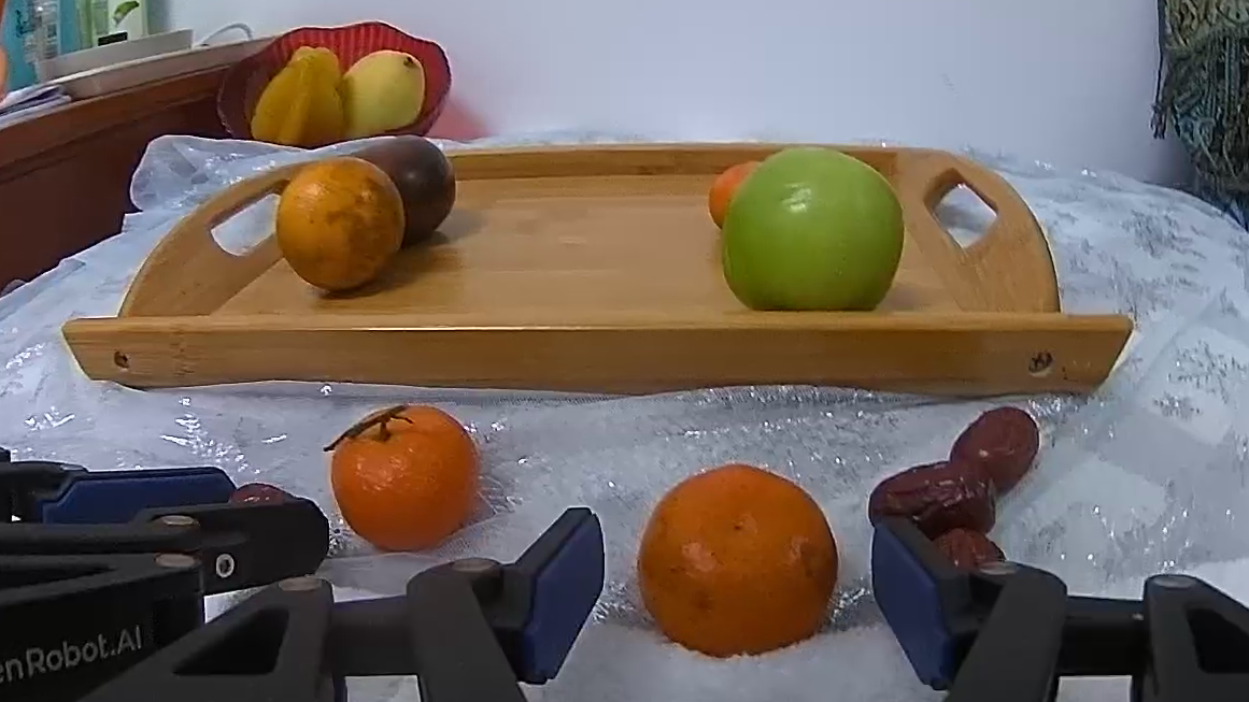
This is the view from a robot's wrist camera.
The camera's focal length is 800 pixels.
Prompt: 9.5 centimetres wide hole, the green fruit at column 815, row 223 pass or not
(Y/N)
Response: Y

Prompt: Is the small orange fruit at column 738, row 553 small enough across to fit a 8 centimetres opening? (Y/N)
Response: Y

Prompt: How far does the camera sit from the small orange fruit at column 738, row 553?
Response: roughly 15.1 centimetres

